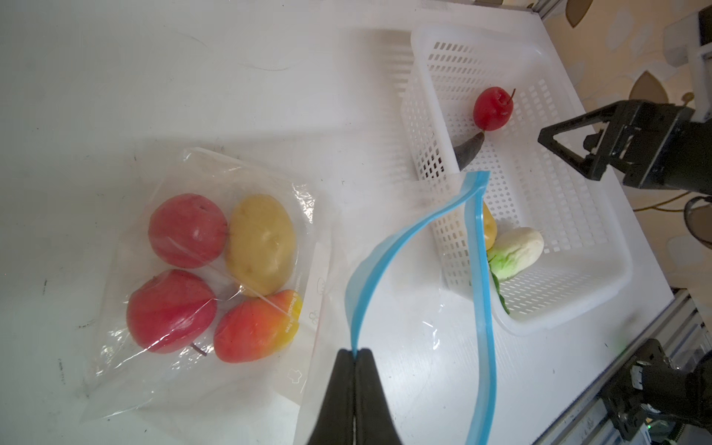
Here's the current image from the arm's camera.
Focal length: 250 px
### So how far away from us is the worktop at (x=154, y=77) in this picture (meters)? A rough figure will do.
0.28 meters

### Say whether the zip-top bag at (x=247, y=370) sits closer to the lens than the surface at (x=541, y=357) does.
yes

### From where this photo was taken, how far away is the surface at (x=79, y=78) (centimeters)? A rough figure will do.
26 centimeters

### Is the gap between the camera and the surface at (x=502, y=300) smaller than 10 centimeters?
no

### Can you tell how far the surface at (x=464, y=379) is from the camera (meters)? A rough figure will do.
0.32 meters

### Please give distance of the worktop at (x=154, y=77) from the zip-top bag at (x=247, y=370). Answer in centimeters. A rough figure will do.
32 centimeters

